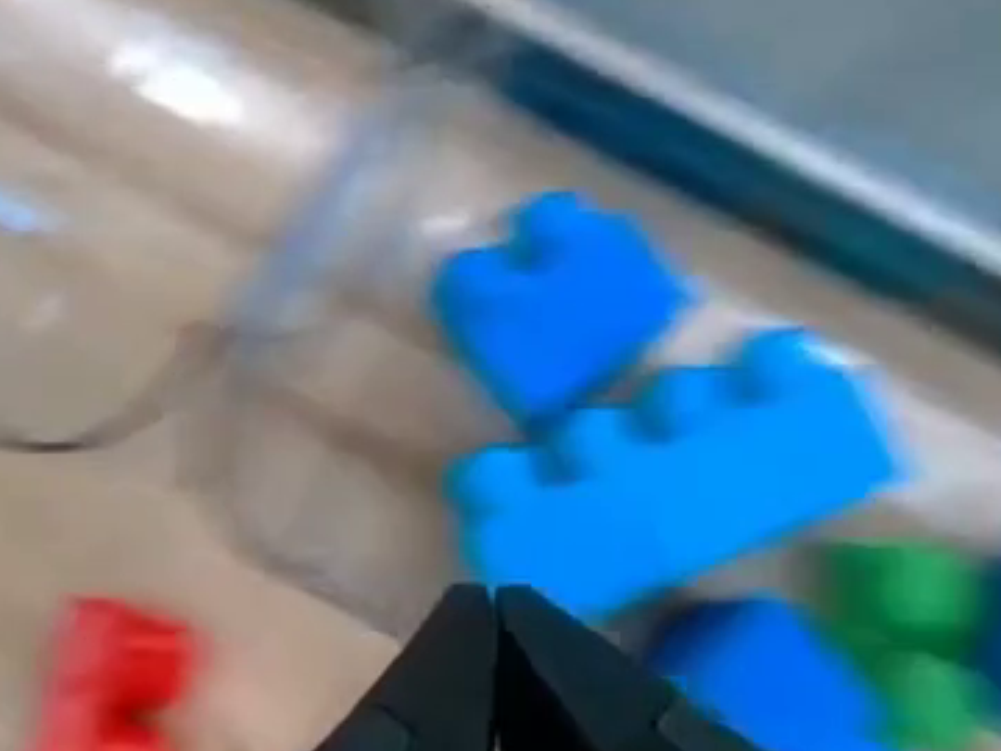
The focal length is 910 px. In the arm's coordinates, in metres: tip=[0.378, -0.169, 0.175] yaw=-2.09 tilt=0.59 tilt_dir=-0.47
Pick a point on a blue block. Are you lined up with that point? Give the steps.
Blue block: pixel (554, 301)
Where the gripper would land: (465, 655)
Offset right in the picture: about 0.027 m
Offset up in the picture: about 0.104 m
Picture right, in the arm's axes = (cos(yaw), sin(yaw)) = (cos(-2.09), sin(-2.09)) = (-0.496, -0.868)
Picture up, in the arm's axes = (-sin(yaw), cos(yaw)) = (0.868, -0.496)
Move = offset right * picture right + offset up * picture up = 0.027 * (-0.496, -0.868) + 0.104 * (0.868, -0.496) = (0.077, -0.075) m
Target = tip + move = (0.378, -0.169) + (0.077, -0.075) = (0.455, -0.244) m
Length of the move = sqrt(0.077^2 + (-0.075)^2) = 0.107 m
Lined up (within 0.02 m)? 0.107 >= 0.02, so no
